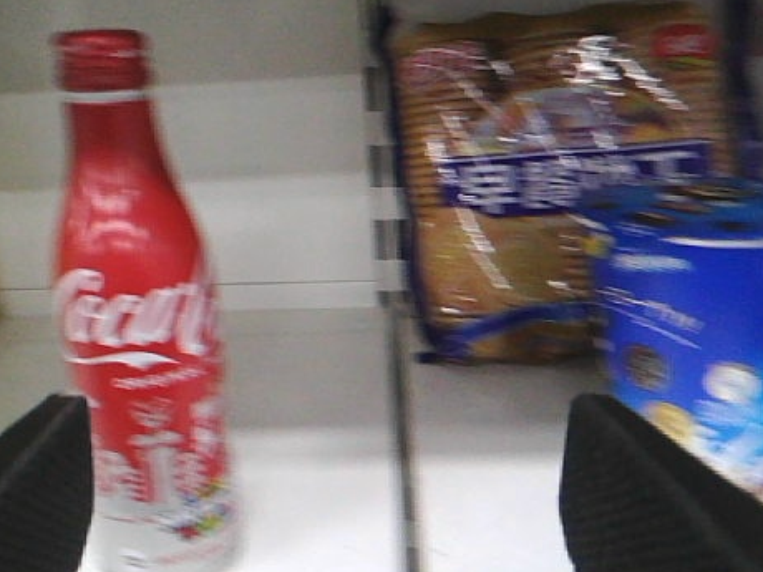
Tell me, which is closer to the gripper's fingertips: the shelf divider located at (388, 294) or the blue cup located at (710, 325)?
the blue cup
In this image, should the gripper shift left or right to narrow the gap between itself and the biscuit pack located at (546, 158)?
right
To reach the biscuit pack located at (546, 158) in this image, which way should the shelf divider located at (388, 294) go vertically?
up
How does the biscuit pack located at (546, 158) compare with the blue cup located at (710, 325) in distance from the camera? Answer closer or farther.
farther
